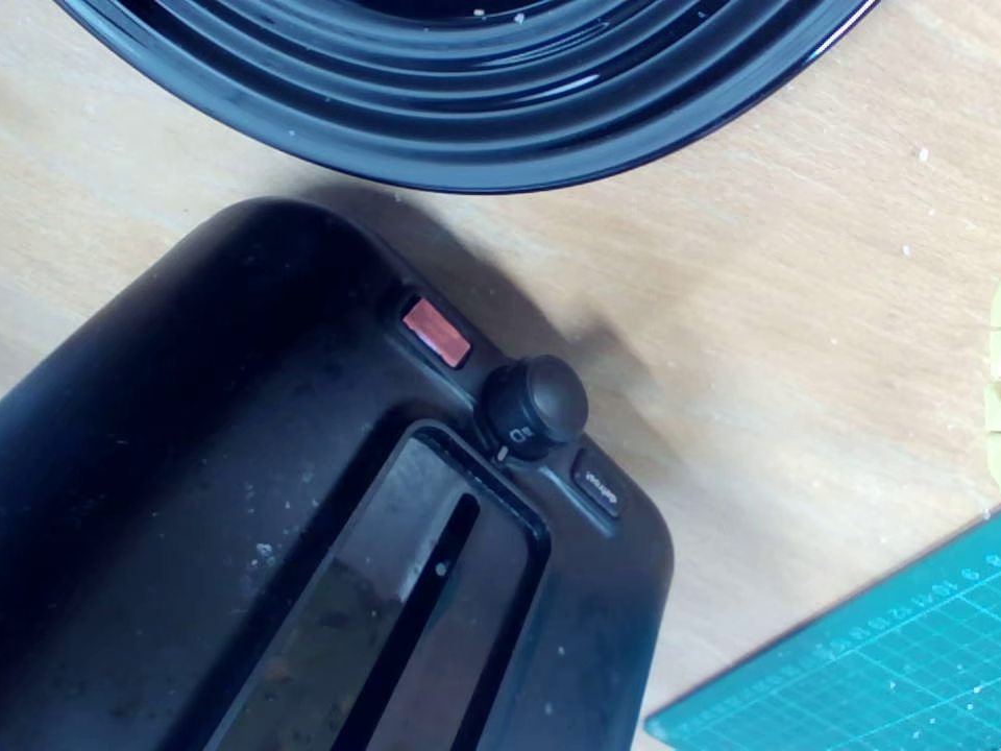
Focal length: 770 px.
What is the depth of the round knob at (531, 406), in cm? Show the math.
Physical span ~ 3.6 cm
Endpoints: (508, 364), (554, 448)
Span in pixels = sqrt((554 - 508)**2 + (448 - 364)**2) = 96 px
Depth = focal length * physical span / span in pixels = 770 * 3.6 / 96 = 28.9 cm
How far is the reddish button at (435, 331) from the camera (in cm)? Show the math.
Physical span ~ 2.7 cm
Endpoints: (410, 307), (465, 358)
Span in pixels = sqrt((465 - 410)**2 + (358 - 307)**2) = 75 px
Depth = focal length * physical span / span in pixels = 770 * 2.7 / 75 = 27.7 cm
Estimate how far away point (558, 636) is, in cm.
27.6
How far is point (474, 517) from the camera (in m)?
0.272
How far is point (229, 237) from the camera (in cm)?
26.0
